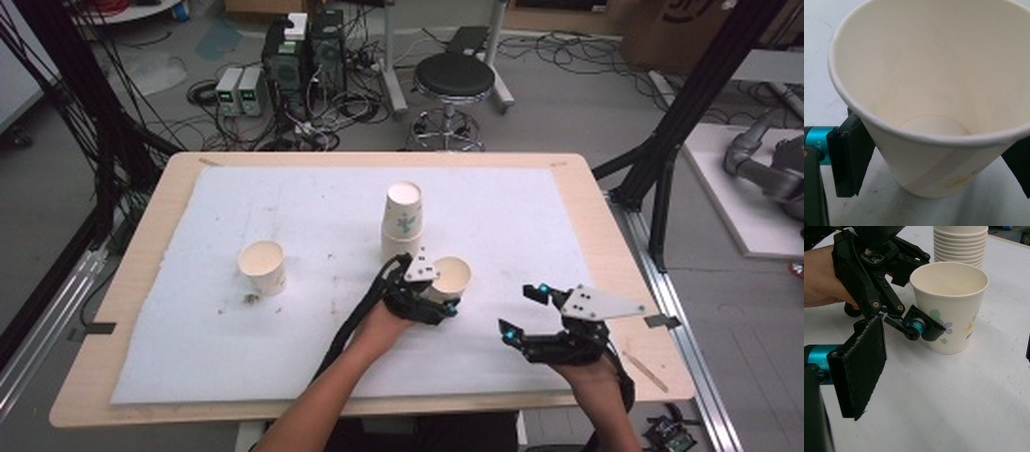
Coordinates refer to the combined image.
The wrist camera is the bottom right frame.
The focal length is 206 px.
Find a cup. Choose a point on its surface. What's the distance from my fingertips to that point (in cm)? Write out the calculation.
Where the fingertips would meet: pixel (956, 350), depth ≈ 11.2 cm
Cup: pixel (951, 304), depth ≈ 17.9 cm
Ahead = object depth - fingertip depth = 17.9 - 11.2 = 6.7 cm
Right of the fingertips ≈ 0.1 cm
Down from the fingertips ≈ -3.6 cm
Total distance = sqrt(ahead^2 + right^2 + down^2) = sqrt(6.7^2 + 0.1^2 + (-3.6)^2) = 7.6 cm
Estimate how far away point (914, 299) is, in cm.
30.9
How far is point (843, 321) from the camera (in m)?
0.27
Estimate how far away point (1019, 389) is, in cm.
19.6
